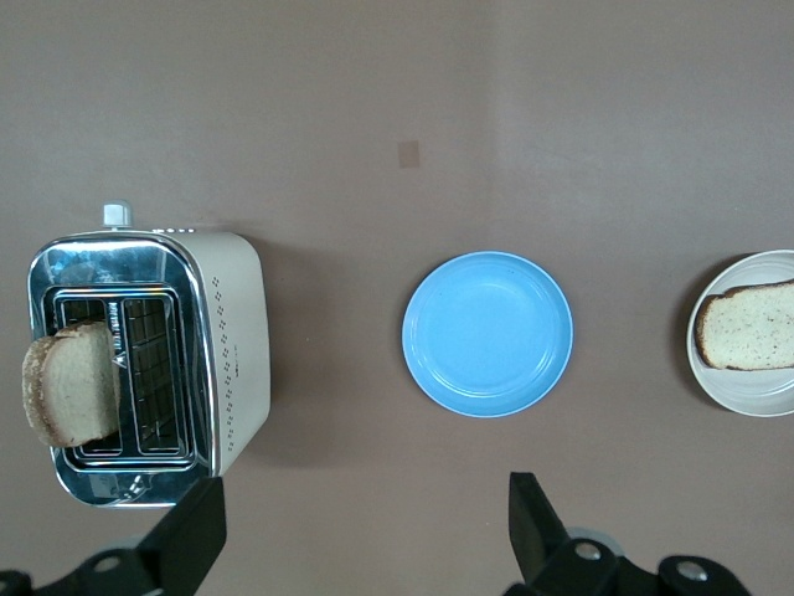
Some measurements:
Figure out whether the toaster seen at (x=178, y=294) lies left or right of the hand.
left
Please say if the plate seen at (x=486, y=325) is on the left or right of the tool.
right
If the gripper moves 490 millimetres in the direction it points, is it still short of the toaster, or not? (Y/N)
N
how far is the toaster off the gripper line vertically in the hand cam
up 48 millimetres
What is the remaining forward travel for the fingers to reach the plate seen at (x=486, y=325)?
411 millimetres
